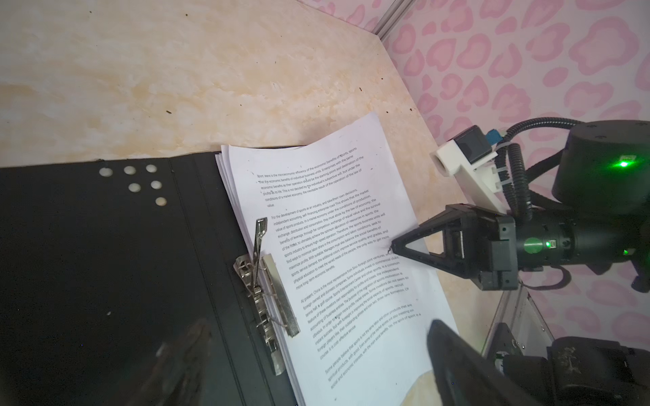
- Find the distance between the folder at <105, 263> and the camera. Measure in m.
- Approx. 0.160 metres.
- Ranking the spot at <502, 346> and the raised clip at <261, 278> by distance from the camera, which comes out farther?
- The spot at <502, 346>.
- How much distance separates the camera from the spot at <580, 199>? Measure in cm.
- Approx. 20.1 centimetres.
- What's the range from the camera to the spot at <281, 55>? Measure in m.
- Approx. 0.367 metres.
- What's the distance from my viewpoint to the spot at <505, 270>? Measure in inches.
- Approx. 8.2 inches.
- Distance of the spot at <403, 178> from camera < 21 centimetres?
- No.
